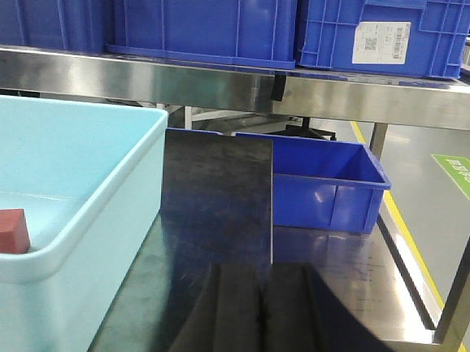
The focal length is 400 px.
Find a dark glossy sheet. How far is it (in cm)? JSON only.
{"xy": [219, 195], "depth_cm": 44.7}
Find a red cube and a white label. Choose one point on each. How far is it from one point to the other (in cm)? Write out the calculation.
Red cube: pixel (15, 231), depth ≈ 28.7 cm
White label: pixel (380, 41), depth ≈ 72.1 cm
Difference in the image plane ≈ 48.3 cm
Depth difference = 72.1 - 28.7 = 43.4 cm
Distance = √(difference in the image plane² + depth difference²) = √(48.3² + 43.4²) = 64.9 cm
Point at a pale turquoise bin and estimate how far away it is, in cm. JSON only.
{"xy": [97, 243], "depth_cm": 23.5}
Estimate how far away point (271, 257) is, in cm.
35.6
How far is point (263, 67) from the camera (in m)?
0.721
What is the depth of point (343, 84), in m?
0.566
